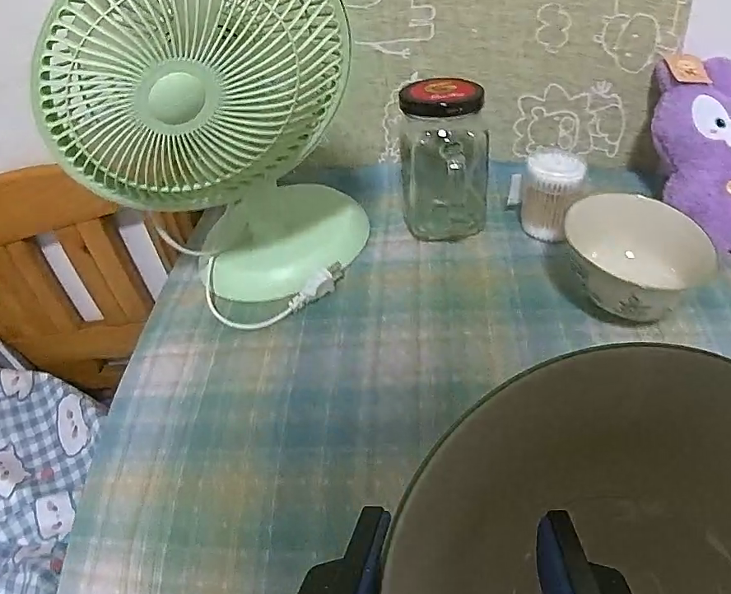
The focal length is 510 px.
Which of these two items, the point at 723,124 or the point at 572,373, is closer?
the point at 572,373

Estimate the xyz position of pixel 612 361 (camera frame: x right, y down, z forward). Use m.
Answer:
(0.059, 0.014, 0.111)

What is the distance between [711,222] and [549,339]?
0.21m

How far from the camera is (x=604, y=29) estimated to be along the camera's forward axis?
427 millimetres

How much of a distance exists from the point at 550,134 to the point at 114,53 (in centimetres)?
44.2

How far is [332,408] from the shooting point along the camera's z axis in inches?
13.73

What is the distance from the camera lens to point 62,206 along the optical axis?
23.19 inches

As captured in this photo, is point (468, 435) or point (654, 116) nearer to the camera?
point (468, 435)

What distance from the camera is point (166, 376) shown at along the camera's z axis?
1.303ft

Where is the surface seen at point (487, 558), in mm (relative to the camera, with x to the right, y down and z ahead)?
(28, 61, 105)

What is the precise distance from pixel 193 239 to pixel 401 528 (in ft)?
1.66

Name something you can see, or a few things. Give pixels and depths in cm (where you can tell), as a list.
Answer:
- grey bowl [622,556]
- table [293,391]: 36.5 cm

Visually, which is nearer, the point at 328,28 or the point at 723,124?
the point at 328,28

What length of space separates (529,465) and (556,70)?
481 mm

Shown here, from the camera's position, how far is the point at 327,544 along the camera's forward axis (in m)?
0.28

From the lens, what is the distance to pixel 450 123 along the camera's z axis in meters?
0.39

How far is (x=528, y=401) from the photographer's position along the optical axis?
110 millimetres

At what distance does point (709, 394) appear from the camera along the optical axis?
4.13 inches
